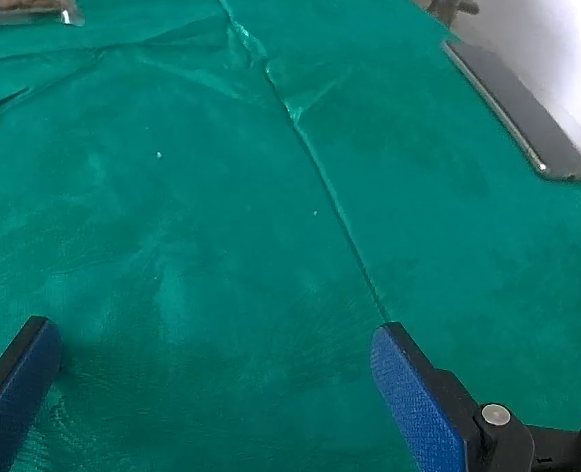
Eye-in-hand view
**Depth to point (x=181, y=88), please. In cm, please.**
20.3 centimetres

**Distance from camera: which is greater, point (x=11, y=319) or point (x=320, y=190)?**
point (x=320, y=190)

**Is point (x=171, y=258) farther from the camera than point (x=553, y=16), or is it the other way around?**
point (x=553, y=16)

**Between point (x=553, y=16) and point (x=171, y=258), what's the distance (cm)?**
222.7 centimetres

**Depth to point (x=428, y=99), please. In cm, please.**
26.7 centimetres

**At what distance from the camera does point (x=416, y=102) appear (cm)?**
25.8 centimetres

